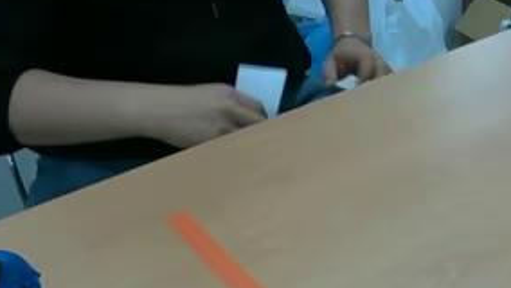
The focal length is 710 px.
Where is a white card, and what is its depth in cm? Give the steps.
Pixel: (265, 81)
Edges: (237, 85), (283, 94)
Apparent span = √((283 - 237)² + (94 - 85)²) = 47 px
Physical span ≈ 5.7 cm
Depth = focal length × physical span / apparent span = 710 × 5.7 / 47 = 86.1 cm
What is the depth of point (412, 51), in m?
2.149
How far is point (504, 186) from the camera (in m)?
0.595
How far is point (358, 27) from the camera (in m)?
1.056
